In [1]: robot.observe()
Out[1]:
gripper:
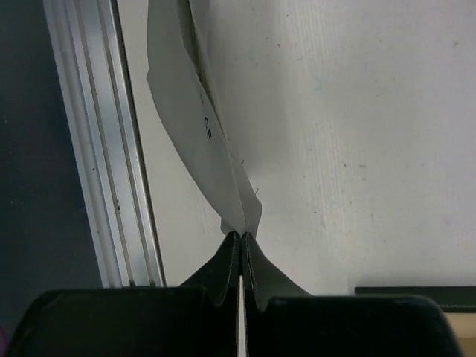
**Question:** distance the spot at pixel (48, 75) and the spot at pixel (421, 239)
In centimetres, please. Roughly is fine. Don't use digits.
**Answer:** fifty-one centimetres

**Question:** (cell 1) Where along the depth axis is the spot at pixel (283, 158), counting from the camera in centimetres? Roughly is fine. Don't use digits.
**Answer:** thirty-five centimetres

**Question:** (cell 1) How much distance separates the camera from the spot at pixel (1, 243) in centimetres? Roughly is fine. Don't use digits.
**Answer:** forty-two centimetres

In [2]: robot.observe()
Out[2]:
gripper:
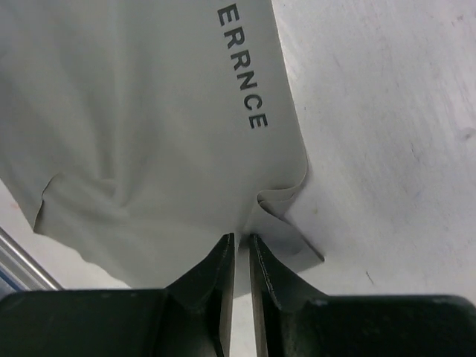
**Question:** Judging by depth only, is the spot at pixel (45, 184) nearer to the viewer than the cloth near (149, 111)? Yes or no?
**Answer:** no

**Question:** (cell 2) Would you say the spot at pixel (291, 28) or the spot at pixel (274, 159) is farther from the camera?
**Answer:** the spot at pixel (274, 159)

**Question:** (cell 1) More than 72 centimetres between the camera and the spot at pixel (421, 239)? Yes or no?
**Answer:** no

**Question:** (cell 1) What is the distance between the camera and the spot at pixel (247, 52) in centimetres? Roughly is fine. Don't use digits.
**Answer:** thirty-four centimetres

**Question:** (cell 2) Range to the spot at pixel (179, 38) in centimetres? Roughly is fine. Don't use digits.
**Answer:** twelve centimetres

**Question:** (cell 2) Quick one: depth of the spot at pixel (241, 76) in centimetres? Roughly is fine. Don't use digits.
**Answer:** eleven centimetres

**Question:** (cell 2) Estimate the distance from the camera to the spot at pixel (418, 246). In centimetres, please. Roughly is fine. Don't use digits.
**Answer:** thirteen centimetres

